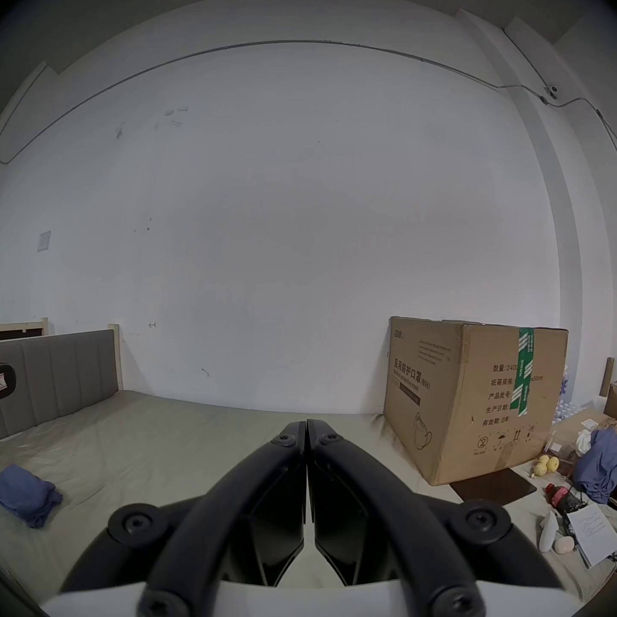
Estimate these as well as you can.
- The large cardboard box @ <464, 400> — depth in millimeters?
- Approximately 549 mm
